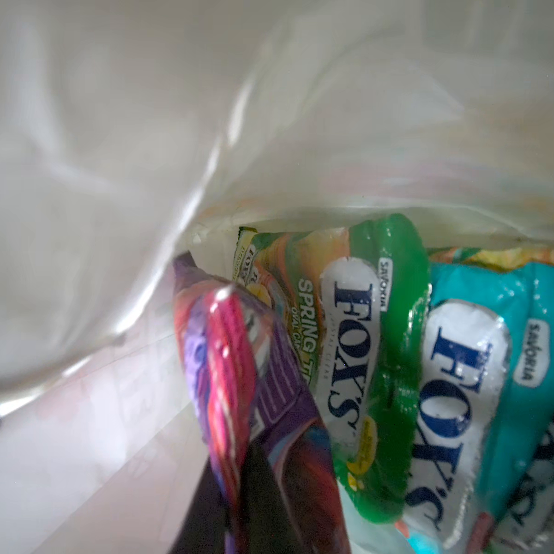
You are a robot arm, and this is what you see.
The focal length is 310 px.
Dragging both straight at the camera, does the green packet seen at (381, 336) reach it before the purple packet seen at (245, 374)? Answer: no
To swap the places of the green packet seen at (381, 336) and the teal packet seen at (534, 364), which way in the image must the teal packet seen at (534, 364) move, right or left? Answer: left
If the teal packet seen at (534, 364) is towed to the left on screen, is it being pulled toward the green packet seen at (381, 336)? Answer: yes
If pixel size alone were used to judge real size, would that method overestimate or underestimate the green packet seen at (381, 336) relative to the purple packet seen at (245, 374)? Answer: underestimate
